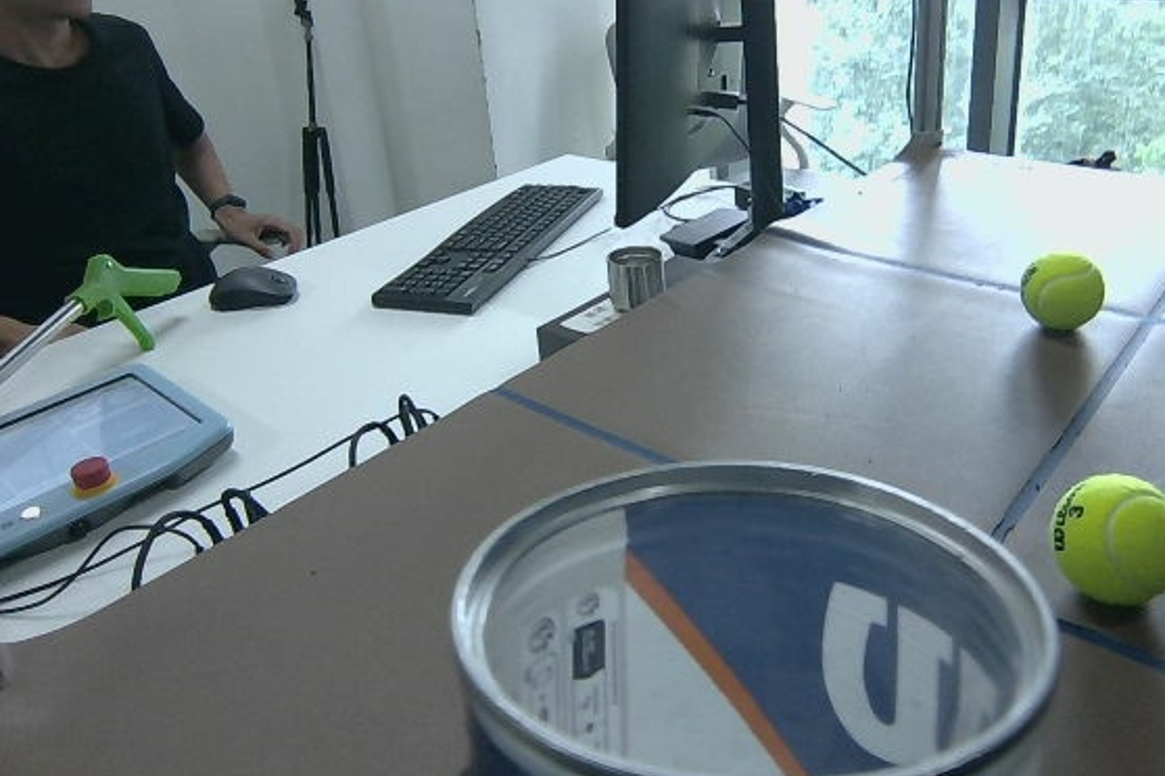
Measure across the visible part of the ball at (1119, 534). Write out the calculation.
True size: about 6.7 cm
Opposite edges: (1119, 474), (1119, 603)
Apparent size = 603 - 474 = 129 px
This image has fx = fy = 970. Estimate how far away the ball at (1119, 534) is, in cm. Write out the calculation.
Depth = focal length * true size / apparent size = 970 * 6.7 / 129 = 50.4 cm
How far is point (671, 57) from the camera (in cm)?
106.3
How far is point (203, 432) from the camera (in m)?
0.89
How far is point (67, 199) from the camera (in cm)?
127.9
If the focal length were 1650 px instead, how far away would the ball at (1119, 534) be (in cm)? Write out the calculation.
Depth = focal length * true size / apparent size = 1650 * 6.7 / 129 = 85.7 cm
